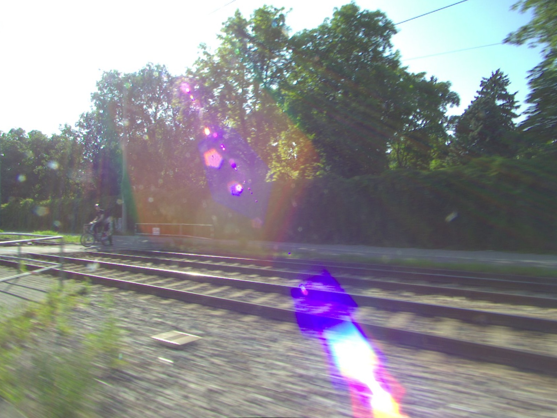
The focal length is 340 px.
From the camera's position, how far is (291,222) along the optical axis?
1732cm

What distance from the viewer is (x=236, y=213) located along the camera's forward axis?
63.3ft

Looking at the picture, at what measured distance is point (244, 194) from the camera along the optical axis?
18952 mm

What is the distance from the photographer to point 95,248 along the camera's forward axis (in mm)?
14867

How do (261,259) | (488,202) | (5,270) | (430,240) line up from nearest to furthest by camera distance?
(5,270)
(261,259)
(488,202)
(430,240)

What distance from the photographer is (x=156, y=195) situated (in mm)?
23233

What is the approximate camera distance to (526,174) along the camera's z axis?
12.1 metres

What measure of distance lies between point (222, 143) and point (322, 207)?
9619 mm

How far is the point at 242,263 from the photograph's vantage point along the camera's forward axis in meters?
11.3

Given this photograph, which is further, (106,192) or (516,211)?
(106,192)

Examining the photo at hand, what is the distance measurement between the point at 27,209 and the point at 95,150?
33.7 ft

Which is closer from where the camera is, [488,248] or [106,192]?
[488,248]

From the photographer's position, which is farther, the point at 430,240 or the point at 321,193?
the point at 321,193

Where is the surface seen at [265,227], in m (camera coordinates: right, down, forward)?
(-0.70, 0.94, 18.35)

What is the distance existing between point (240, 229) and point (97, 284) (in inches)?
457

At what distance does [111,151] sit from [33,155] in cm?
1818

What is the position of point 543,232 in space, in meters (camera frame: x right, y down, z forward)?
(8.99, 0.78, 11.97)

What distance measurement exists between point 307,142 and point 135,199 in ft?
42.5

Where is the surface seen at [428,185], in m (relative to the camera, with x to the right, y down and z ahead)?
(5.94, -0.89, 13.89)

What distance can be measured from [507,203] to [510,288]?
624cm

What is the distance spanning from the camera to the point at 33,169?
48.0 m

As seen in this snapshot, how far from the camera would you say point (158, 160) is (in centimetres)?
2986

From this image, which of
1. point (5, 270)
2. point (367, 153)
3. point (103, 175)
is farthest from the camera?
point (103, 175)
